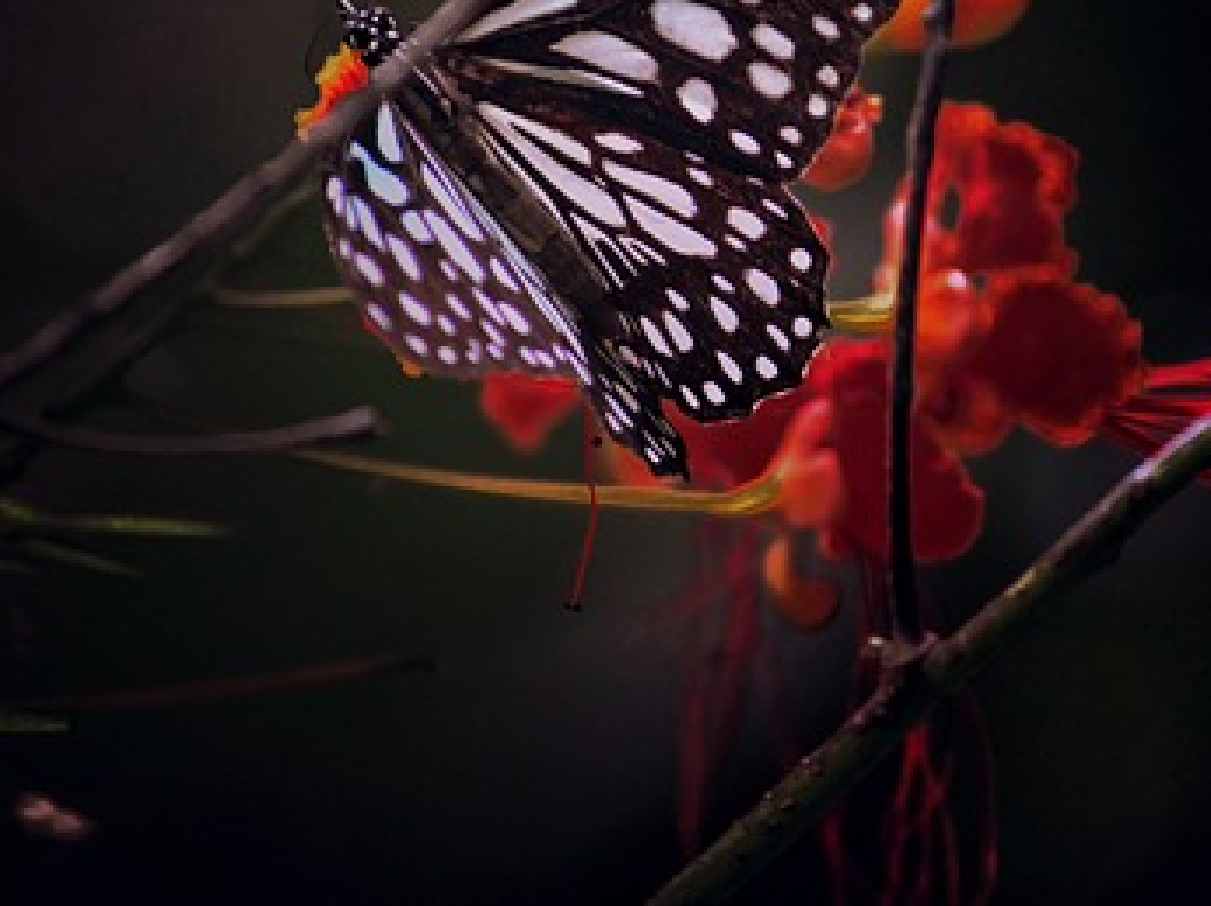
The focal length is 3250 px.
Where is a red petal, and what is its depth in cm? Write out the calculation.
Location: (929, 473)
Edge pixels: (838, 379), (953, 557)
Size in pixels = √((953 − 838)² + (557 − 379)²) = 212 px
Real size ≈ 2.1 cm
Depth = focal length × real size / size in pixels = 3250 × 2.1 / 212 = 32.2 cm
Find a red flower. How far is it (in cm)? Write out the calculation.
Location: (1009, 292)
Edge pixels: (964, 103), (1051, 442)
Size in pixels = √((1051 − 964)² + (442 − 103)²) = 350 px
Real size ≈ 3.5 cm
Depth = focal length × real size / size in pixels = 3250 × 3.5 / 350 = 32.5 cm
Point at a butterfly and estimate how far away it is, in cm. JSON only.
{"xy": [638, 131], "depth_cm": 31.3}
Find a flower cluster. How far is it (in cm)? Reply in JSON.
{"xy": [1041, 369], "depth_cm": 32.1}
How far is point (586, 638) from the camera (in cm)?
35.3
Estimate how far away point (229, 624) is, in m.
0.344
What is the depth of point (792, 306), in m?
0.313
